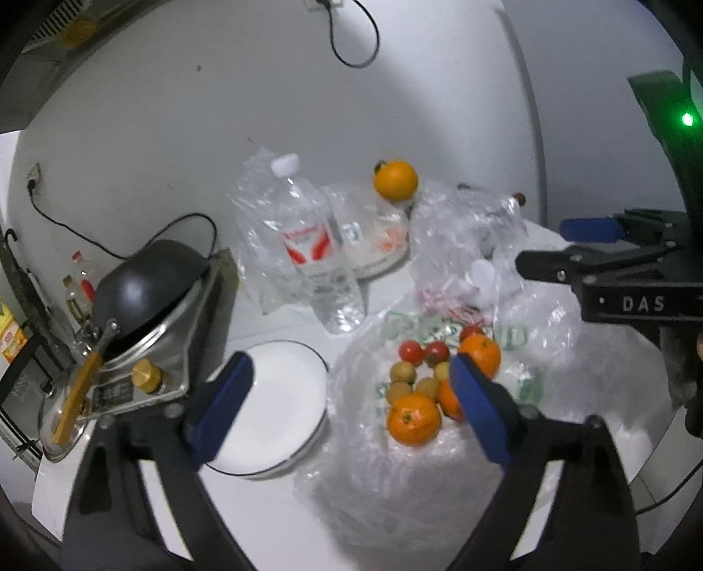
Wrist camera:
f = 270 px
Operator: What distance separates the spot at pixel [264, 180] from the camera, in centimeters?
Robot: Estimated at 42.2 cm.
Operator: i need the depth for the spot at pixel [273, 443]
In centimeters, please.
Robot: About 22.1 cm from the camera.
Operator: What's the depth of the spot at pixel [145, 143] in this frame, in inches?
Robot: It's roughly 17.4 in from the lens.
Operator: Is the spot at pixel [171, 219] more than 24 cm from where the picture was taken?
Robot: yep
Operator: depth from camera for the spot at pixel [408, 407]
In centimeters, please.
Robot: Around 18.8 cm.
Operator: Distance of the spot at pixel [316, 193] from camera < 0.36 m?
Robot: yep
